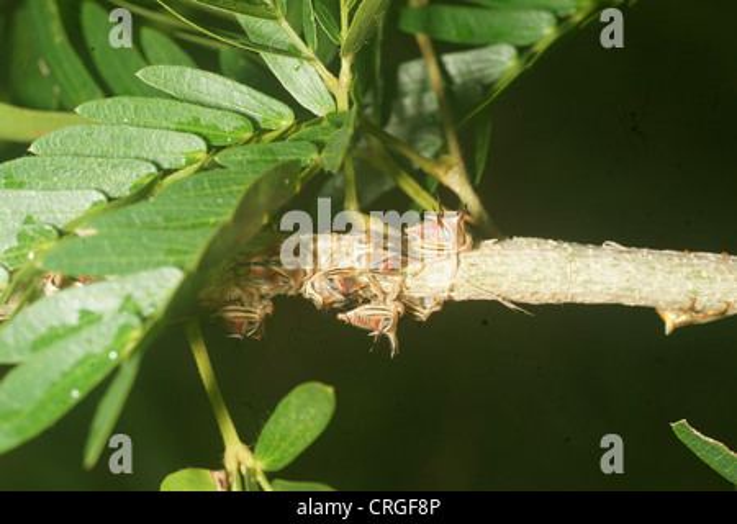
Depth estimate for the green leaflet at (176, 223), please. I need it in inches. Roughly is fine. 6
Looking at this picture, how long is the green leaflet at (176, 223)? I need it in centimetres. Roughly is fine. 4
